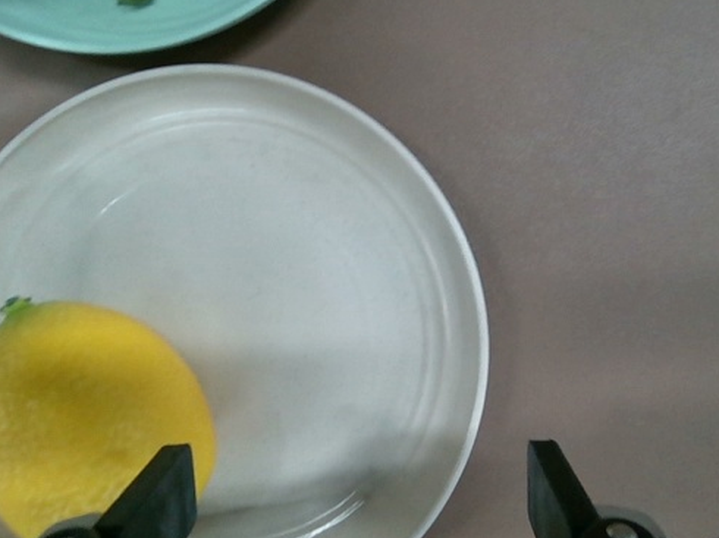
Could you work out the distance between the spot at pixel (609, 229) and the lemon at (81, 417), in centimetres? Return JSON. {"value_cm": 18.5}
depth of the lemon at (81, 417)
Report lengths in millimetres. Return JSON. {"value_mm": 166}
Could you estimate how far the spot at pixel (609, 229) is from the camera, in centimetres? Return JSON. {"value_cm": 20.7}
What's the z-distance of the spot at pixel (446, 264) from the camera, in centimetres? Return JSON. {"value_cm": 19.6}
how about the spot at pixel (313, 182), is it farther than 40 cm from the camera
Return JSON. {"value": false}
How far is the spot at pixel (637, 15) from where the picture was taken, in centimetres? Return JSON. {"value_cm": 20.6}
